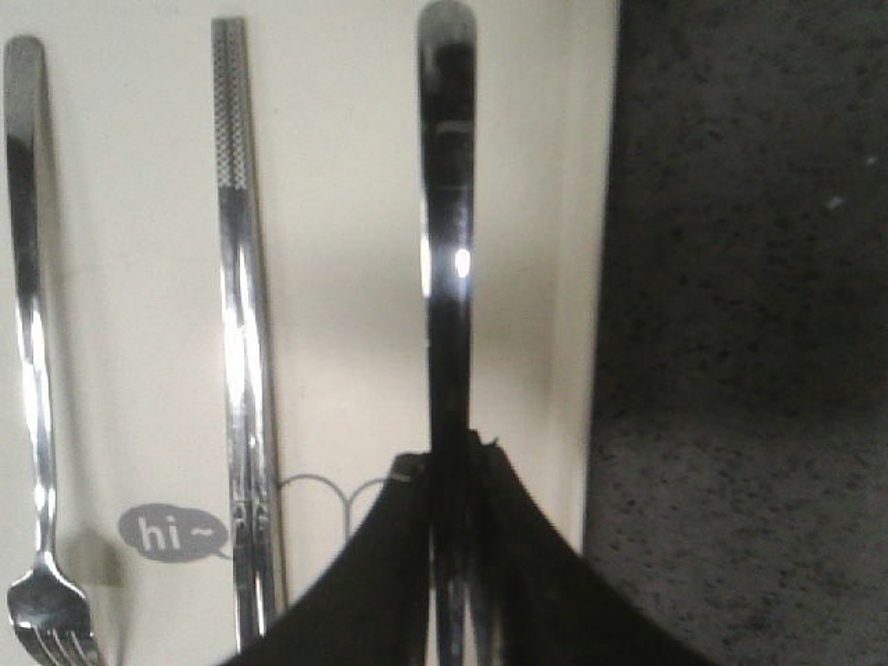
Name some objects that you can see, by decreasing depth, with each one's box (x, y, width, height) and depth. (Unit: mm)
1. silver metal chopsticks: [212, 18, 72, 633], 194 mm
2. silver fork: [4, 36, 100, 630], 189 mm

